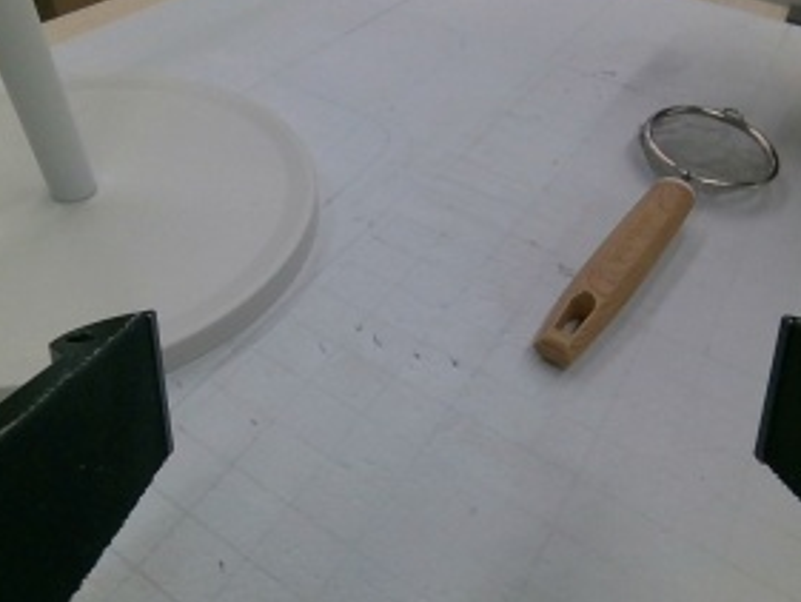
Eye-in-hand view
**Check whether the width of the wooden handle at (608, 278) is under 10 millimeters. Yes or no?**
no

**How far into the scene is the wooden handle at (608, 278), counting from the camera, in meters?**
0.247 meters

